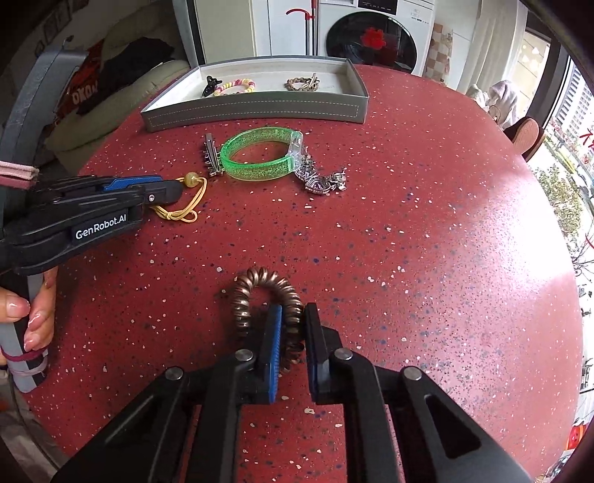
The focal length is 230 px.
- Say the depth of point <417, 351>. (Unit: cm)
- 11.4 centimeters.
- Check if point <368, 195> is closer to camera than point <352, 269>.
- No.
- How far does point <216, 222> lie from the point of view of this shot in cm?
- 16.2 centimeters.
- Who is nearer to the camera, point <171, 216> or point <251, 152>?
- Point <171, 216>.
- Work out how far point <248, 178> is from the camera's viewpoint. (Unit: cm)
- 16.6 centimeters.
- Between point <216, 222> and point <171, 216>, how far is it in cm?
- 4.1 centimeters.
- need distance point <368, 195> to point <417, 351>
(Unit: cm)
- 12.0 centimeters.
